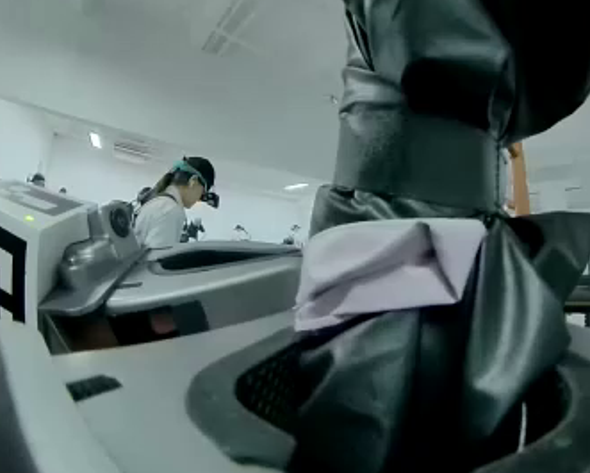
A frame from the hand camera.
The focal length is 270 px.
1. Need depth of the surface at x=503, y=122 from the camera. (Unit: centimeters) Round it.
7
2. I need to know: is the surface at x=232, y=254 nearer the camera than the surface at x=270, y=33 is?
Yep.
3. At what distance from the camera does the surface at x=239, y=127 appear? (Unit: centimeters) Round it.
356
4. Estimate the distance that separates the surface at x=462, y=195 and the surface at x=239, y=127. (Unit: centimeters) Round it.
384
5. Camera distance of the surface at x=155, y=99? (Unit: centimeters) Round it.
318
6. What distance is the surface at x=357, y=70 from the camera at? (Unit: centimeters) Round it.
8
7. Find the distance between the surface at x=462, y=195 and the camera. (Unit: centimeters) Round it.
8
